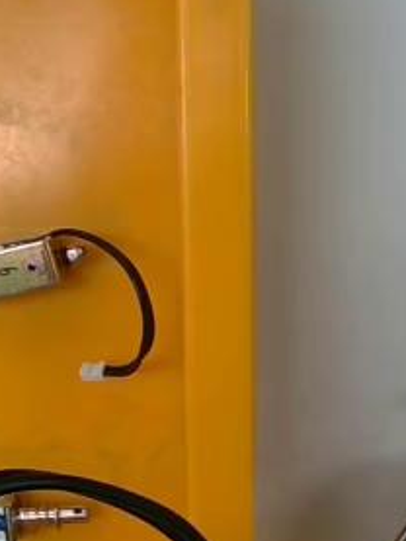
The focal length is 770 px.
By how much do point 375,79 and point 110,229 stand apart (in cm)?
9.3

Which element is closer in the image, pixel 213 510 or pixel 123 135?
pixel 213 510

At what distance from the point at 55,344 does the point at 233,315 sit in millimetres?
88

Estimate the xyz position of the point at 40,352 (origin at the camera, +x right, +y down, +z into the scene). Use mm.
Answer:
(-52, 27, 247)

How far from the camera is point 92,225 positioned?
0.243 metres

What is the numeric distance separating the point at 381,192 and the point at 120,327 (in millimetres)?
92

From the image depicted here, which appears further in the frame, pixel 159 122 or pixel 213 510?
pixel 159 122

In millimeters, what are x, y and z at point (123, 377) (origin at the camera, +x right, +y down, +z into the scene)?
(-25, 35, 246)

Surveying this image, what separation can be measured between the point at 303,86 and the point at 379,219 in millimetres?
47

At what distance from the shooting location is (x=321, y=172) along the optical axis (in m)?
0.241

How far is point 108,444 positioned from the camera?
0.249 meters

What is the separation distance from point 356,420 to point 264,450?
0.032 meters

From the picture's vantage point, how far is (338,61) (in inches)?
9.36

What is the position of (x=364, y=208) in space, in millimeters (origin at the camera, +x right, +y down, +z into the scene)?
(50, -19, 241)

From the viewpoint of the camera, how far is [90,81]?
0.239 m

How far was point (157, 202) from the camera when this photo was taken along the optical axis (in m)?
0.241

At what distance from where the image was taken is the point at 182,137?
17.5 centimetres

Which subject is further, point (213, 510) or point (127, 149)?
point (127, 149)

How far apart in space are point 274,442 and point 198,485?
7.1cm

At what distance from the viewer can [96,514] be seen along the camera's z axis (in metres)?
0.250

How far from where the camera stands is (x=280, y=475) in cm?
24.9
